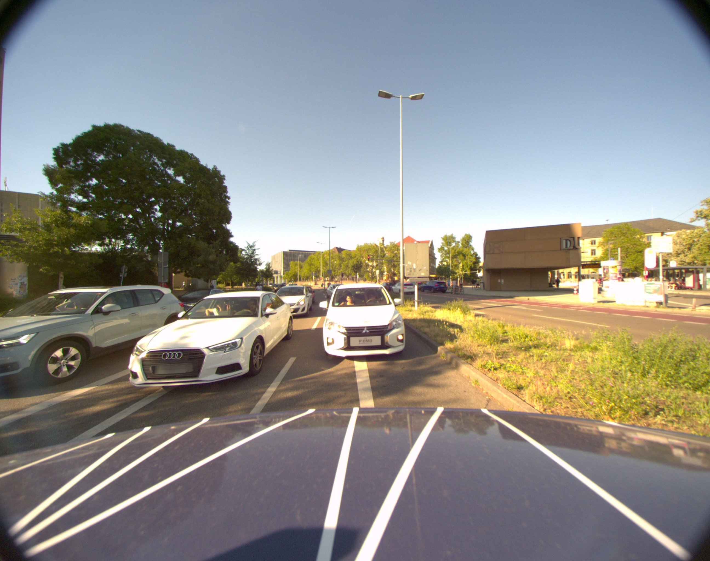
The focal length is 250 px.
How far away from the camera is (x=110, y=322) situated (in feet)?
16.9

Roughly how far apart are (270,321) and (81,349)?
327 cm

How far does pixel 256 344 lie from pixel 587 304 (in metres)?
18.4

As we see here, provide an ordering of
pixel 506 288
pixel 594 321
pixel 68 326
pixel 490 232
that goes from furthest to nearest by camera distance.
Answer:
pixel 506 288, pixel 490 232, pixel 594 321, pixel 68 326

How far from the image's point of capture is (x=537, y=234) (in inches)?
1119

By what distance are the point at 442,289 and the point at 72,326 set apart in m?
31.0

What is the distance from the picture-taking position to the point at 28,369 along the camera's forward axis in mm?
3769

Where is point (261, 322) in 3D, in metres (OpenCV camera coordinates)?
(-1.83, 0.76, 4.81)

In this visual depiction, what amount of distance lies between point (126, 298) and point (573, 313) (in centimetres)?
1671

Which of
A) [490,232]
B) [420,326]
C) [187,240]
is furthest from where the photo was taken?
[490,232]

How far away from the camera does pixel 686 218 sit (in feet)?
189

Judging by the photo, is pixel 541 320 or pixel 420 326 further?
pixel 541 320

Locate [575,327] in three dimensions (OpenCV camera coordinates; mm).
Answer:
(7559, 1511, 8582)

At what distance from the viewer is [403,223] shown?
46.0 ft

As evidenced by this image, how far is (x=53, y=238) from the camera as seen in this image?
8.80 meters

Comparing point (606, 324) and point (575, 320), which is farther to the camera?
point (575, 320)

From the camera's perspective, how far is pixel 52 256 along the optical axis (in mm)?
9323

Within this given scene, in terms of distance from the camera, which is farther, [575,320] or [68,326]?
[575,320]

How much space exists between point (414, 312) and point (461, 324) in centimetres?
324

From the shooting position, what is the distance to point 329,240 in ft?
158

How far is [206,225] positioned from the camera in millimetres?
28625

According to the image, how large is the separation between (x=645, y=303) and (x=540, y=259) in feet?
59.7

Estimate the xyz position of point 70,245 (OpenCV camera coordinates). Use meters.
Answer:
(-10.96, -1.45, 9.55)
